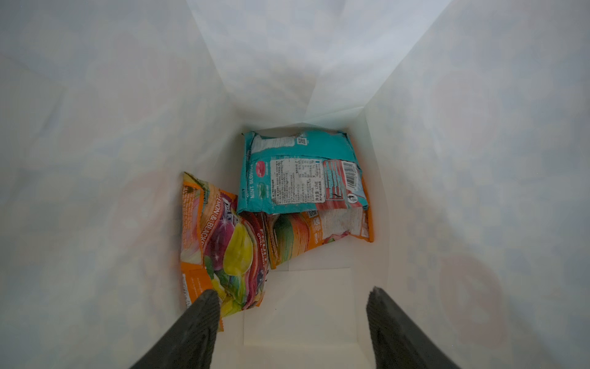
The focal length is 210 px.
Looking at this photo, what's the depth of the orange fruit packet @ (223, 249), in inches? Looks like 7.4 in.
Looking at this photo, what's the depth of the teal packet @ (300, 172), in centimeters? Roughly 22.6 cm.
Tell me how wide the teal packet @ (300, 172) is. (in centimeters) The teal packet @ (300, 172): about 9.0 cm.
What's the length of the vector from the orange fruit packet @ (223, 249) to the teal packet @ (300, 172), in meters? 0.105 m
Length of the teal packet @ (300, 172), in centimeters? I'd guess 13.7 cm.
